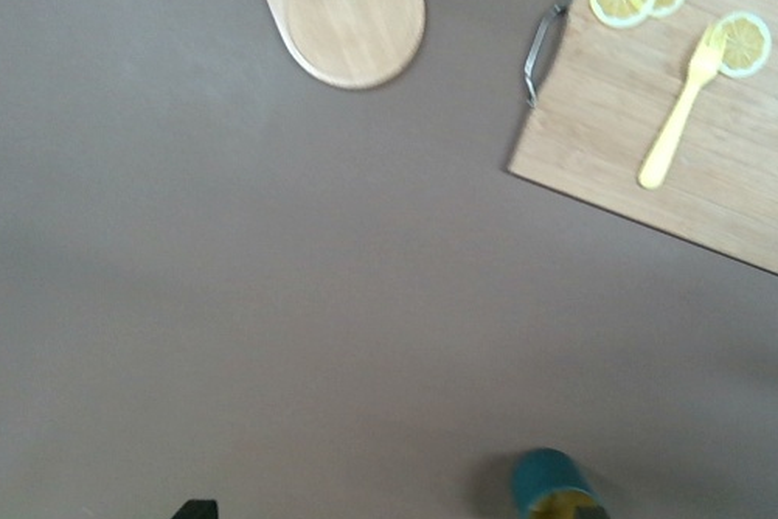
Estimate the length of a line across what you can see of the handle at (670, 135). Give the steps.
Real size ~ 10.4 cm
Opposite edges: (645, 186), (696, 85)
Size in the image = sqrt((696 - 645)**2 + (186 - 85)**2) = 113 px
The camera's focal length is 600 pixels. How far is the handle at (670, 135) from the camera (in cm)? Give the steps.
Distance from the camera = focal length * real size / size in the image = 600 * 10.4 / 113 = 55.2 cm
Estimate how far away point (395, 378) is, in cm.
63.2
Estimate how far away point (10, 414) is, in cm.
62.9
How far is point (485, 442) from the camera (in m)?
0.648
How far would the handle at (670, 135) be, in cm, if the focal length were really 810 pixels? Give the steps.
Distance from the camera = focal length * real size / size in the image = 810 * 10.4 / 113 = 74.5 cm
